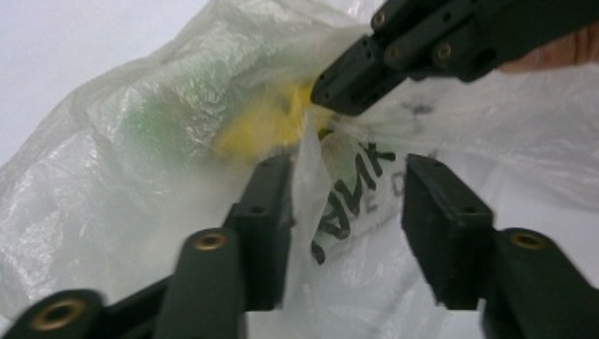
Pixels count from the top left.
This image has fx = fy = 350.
What's the range from the camera to the surface at [304, 330] in inches? No need to be exact. Format: JSON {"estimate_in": 7}
What's the distance from my viewpoint to the surface at [512, 47] in inches? No need to be exact. Format: JSON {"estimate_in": 4}
From where this photo was taken, how far away is the surface at [494, 170] in inches? No need to be exact. Format: JSON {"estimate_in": 9}
Work out how far the surface at [496, 312] is from the surface at [494, 170]. (in inches) No need to be exact. Format: JSON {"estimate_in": 7}
Distance of the surface at [397, 25] from the lens in inches? No need to be exact. Format: JSON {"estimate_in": 6}
